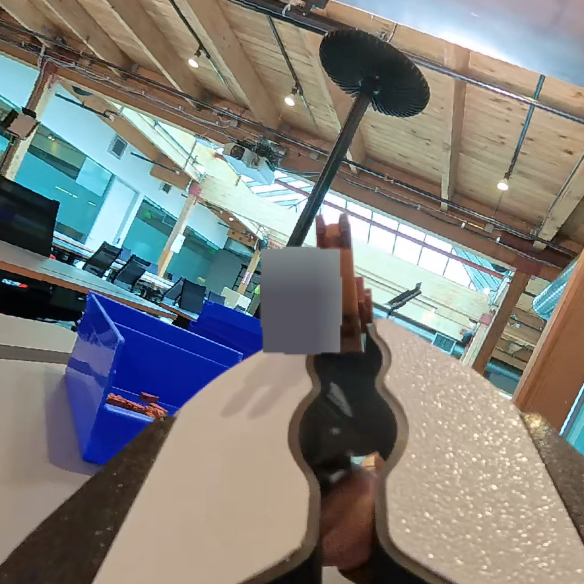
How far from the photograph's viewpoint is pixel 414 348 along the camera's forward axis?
4.39 inches

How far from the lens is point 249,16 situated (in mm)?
5343

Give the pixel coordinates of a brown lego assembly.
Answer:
(349, 282)

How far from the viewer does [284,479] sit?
3.12 inches

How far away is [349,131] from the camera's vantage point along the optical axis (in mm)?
1874

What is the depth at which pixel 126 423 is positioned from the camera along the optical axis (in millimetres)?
417

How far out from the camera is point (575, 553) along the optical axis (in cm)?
6.2

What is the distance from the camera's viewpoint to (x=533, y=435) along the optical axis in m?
0.08

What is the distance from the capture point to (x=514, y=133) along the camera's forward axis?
188.08 inches
